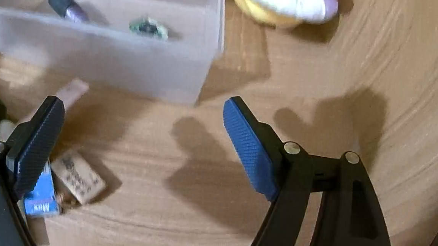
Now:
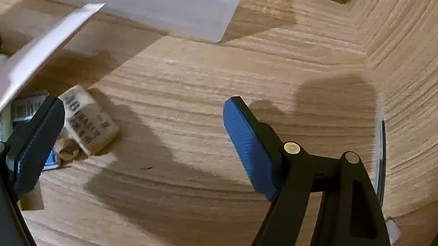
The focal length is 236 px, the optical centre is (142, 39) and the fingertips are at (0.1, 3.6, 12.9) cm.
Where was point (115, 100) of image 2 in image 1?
[103, 160]
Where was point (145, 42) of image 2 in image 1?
[128, 108]
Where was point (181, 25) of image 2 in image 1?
[160, 90]
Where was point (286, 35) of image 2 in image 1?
[260, 89]
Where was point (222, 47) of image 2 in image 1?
[196, 109]
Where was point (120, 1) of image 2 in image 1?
[107, 69]
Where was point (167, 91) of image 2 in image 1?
[147, 150]
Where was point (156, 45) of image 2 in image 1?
[137, 110]
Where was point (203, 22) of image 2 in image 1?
[180, 87]
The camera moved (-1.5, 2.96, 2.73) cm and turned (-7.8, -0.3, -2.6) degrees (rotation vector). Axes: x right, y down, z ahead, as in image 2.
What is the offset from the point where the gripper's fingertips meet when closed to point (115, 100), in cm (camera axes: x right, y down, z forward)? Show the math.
Same point in image 1: (103, 160)
Lens distortion: too large to triangulate
Depth ≈ 14.5 cm
Right of the camera ≈ -1.7 cm
Down from the camera ≈ 3.9 cm
From the fingertips = (right, down, depth) - fingertips = (-1.7, 3.9, 14.5) - (0.1, 3.6, 12.9) = (-1.8, 0.3, 1.6) cm
Between the fingers? maybe
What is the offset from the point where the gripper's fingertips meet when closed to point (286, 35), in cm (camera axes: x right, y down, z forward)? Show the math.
Same point in image 1: (260, 89)
Lens distortion: too large to triangulate
Depth ≈ 18.2 cm
Right of the camera ≈ 13.0 cm
Down from the camera ≈ -0.3 cm
From the fingertips = (right, down, depth) - fingertips = (13.0, -0.3, 18.2) - (0.1, 3.6, 12.9) = (12.9, -3.9, 5.3) cm
Between the fingers? no
